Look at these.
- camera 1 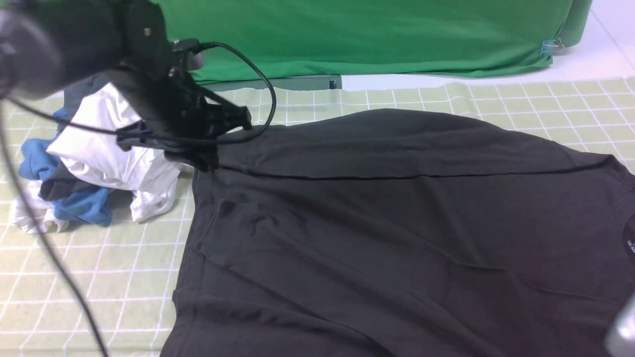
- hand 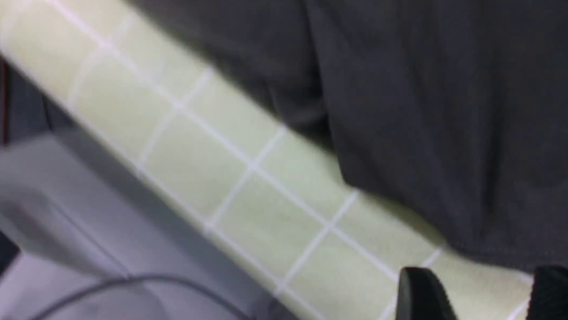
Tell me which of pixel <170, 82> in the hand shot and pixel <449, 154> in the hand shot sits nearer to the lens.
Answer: pixel <449, 154> in the hand shot
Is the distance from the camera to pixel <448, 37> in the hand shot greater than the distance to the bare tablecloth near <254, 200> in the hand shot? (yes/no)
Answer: No.
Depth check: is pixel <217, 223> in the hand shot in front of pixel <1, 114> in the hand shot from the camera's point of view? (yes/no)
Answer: Yes.
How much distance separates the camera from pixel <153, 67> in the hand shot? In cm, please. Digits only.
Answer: 26.0
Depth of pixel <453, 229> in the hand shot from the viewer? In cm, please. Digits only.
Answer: 22.1
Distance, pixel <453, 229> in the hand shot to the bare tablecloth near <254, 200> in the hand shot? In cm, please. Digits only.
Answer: 10.0
